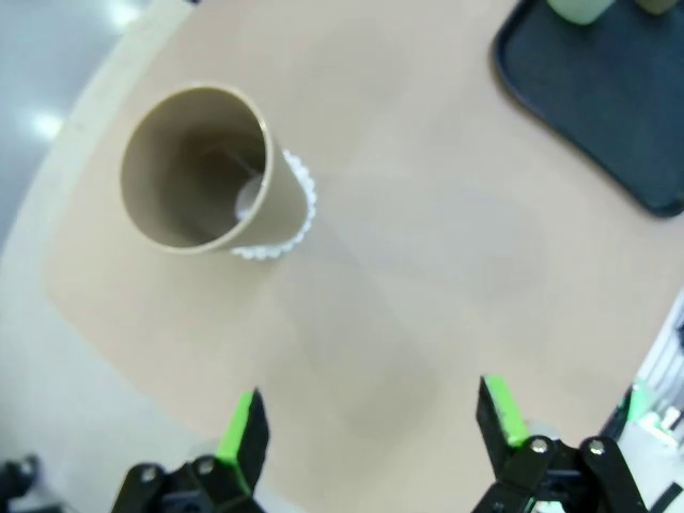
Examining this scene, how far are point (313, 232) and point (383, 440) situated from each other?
194mm

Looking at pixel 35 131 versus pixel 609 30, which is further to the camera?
pixel 35 131

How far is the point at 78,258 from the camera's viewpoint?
34.7cm

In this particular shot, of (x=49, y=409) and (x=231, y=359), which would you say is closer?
(x=231, y=359)

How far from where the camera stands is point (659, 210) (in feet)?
0.96

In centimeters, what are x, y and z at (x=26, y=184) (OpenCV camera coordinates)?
(-140.2, -34.7, 129.2)

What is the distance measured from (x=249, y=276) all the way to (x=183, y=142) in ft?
0.47

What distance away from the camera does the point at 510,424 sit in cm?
9.8

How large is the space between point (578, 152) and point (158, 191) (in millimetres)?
347

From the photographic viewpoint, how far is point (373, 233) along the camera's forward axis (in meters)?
0.32

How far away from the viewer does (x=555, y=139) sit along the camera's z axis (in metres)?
0.31

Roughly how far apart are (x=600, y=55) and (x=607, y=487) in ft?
1.36

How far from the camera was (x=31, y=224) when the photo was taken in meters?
1.26

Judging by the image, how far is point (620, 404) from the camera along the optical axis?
40.5cm

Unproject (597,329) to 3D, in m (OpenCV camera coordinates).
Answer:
(0.239, 0.063, 0.305)

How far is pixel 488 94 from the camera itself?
0.31 meters

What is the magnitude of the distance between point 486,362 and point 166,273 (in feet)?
0.98

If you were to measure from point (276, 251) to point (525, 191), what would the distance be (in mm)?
223

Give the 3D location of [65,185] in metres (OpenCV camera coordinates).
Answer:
(-1.117, -0.312, 1.272)

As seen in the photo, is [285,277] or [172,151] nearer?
[172,151]

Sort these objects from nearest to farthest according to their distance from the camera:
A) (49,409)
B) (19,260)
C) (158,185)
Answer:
(158,185)
(49,409)
(19,260)

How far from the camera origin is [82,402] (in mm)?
1121

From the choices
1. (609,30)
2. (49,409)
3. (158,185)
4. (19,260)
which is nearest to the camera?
(158,185)
